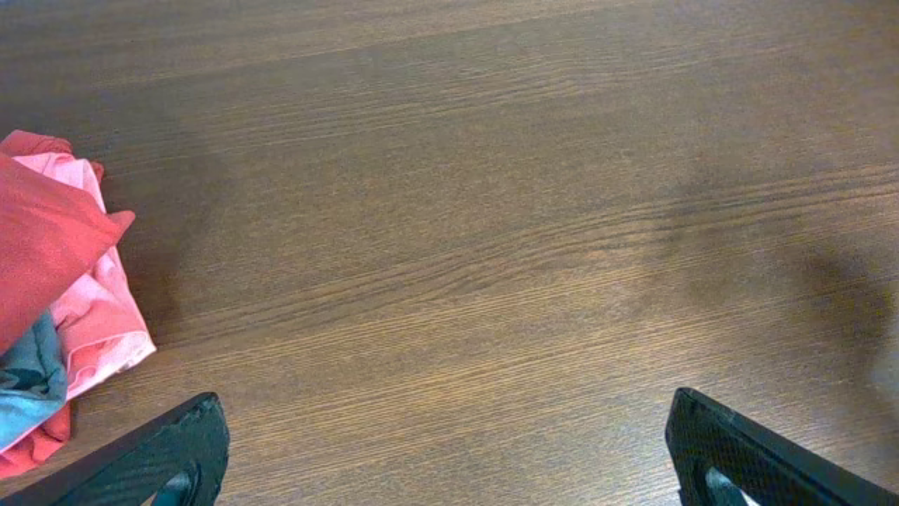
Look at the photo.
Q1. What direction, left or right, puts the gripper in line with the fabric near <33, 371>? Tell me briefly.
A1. Left for the fabric near <33, 371>.

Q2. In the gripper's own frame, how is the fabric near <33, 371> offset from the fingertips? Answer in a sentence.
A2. Move the gripper 24.2 centimeters left, 10.4 centimeters down and 13.4 centimeters forward.

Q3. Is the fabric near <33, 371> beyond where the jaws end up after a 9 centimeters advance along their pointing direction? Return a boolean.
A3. true

